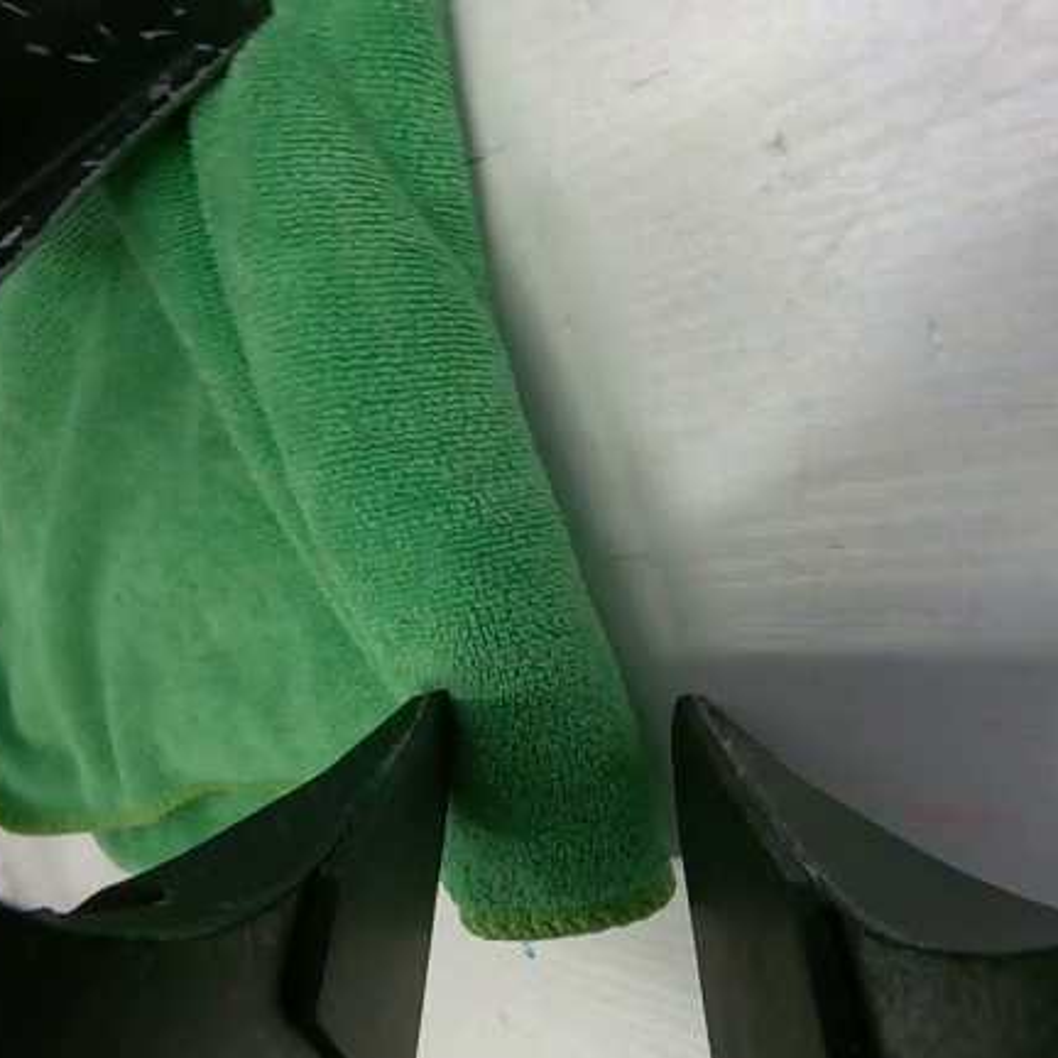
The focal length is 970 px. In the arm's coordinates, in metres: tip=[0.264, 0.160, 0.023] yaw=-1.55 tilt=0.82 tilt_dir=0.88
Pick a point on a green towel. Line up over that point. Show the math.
Green towel: pixel (216, 471)
Where the gripper would land: (561, 718)
Error right in the picture ~ -0.087 m
Error up in the picture ~ 0.027 m
Picture right, in the arm's axes = (cos(yaw), sin(yaw)) = (cos(-1.55), sin(-1.55)) = (0.021, -1.000)
Picture up, in the arm's axes = (-sin(yaw), cos(yaw)) = (1.000, 0.021)
Move = error right * picture right + error up * picture up = -0.087 * (0.021, -1.000) + 0.027 * (1.000, 0.021) = (0.025, 0.088) m
Goal = tip + move = (0.264, 0.160) + (0.025, 0.088) = (0.289, 0.248) m
Distance to move = sqrt(0.025**2 + 0.088**2) = 0.091 m
Already lined up (within 0.02 m)? 0.091 >= 0.02, so no
